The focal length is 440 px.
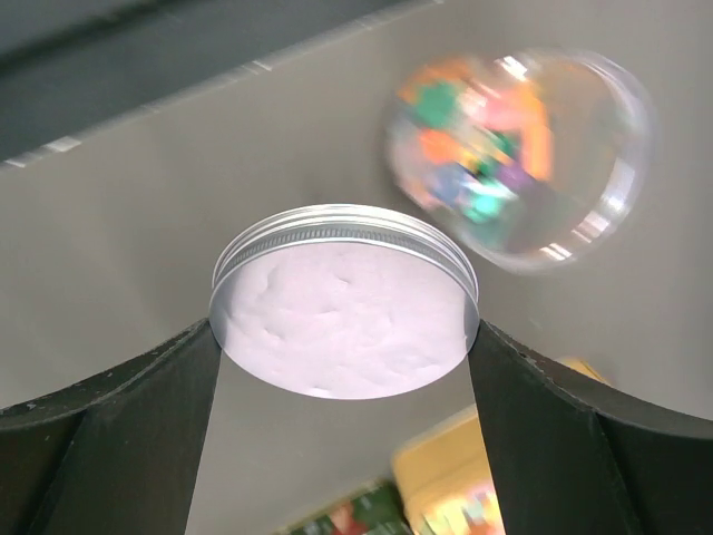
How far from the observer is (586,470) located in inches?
2.92

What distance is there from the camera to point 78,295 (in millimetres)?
246

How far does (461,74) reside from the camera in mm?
229

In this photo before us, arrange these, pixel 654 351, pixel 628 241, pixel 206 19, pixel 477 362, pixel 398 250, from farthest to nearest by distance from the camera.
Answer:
pixel 654 351, pixel 628 241, pixel 206 19, pixel 477 362, pixel 398 250

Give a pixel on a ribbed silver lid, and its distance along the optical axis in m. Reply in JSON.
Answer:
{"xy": [340, 301], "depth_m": 0.126}

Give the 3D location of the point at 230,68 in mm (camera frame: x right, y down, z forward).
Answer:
(-64, -102, 219)

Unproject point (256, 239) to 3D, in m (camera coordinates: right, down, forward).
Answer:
(-0.028, -0.009, 0.121)

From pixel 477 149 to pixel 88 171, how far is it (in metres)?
0.201

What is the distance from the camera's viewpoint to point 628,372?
36.6 cm

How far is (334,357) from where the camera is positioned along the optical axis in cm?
14.0

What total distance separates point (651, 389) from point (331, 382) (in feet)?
1.187

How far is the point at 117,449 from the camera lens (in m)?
0.081

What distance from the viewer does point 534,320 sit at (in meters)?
0.322

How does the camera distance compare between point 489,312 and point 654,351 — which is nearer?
point 489,312

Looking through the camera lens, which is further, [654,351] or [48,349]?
[654,351]

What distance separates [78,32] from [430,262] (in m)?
0.201

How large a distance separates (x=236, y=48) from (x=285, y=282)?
15.4 cm

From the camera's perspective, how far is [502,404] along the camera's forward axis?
4.52 inches

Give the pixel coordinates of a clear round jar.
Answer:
(630, 156)
